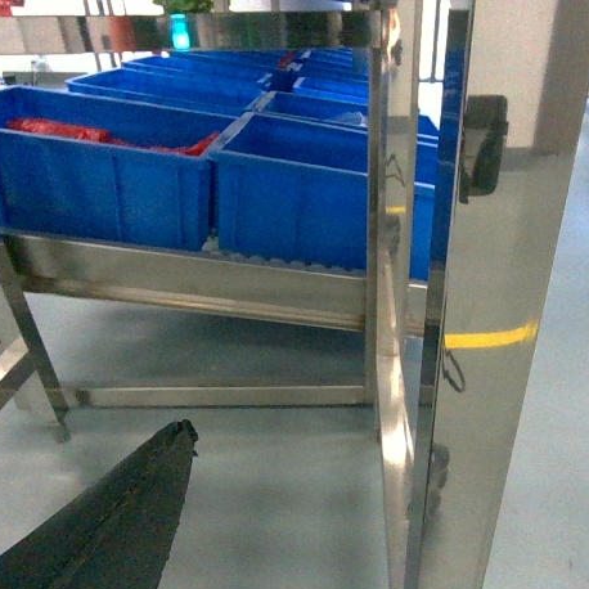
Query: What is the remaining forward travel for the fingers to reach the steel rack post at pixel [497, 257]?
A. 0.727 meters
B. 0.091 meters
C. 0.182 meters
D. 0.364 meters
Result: B. 0.091 meters
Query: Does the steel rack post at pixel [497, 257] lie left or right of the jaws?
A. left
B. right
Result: B. right
